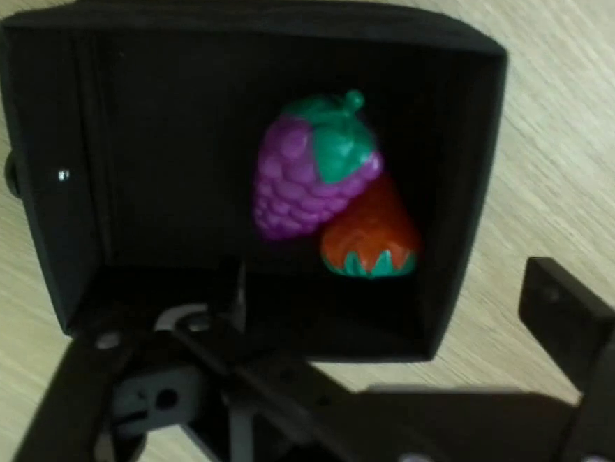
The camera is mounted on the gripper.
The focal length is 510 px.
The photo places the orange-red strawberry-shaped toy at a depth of 22.5 centimeters.
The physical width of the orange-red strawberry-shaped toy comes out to 4.4 centimeters.
